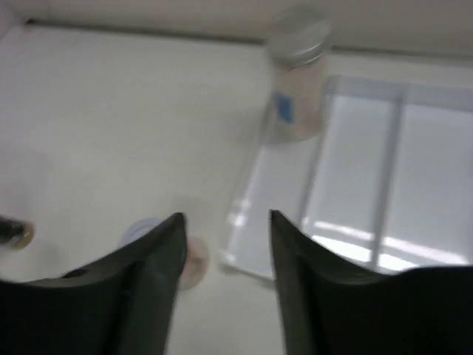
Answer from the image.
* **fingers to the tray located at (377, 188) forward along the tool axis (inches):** 5
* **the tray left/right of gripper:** right
